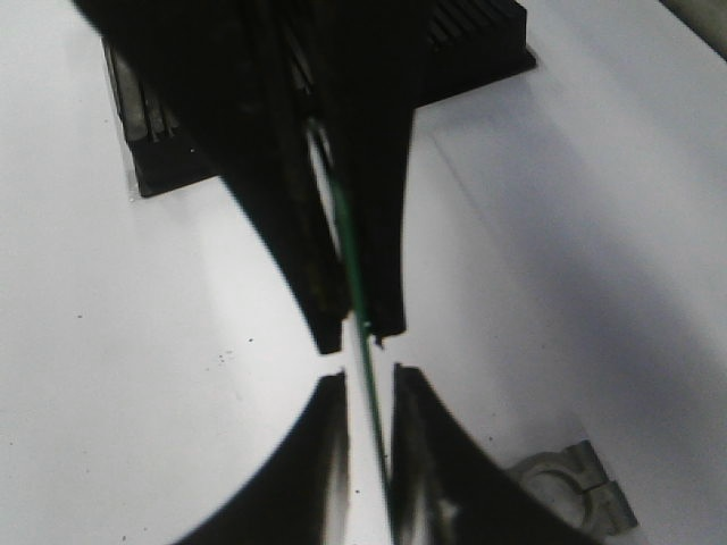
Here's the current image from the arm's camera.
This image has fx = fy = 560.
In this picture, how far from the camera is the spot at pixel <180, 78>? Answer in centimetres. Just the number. 7.9
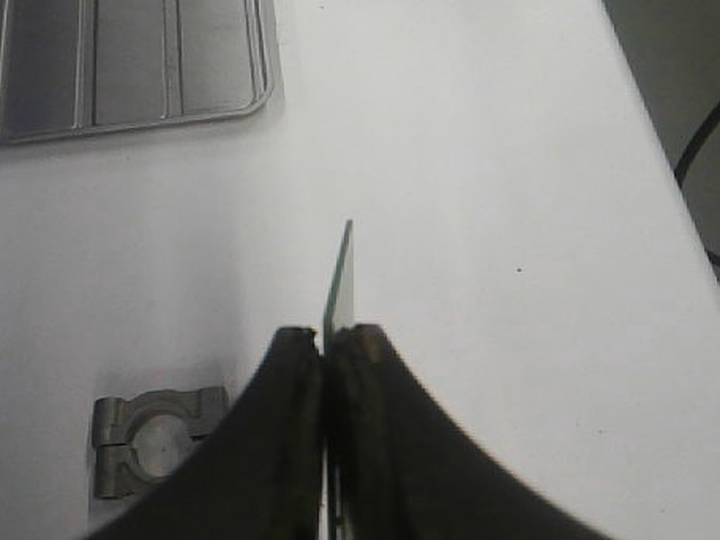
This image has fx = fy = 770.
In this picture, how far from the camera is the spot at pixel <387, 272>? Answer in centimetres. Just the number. 34.9
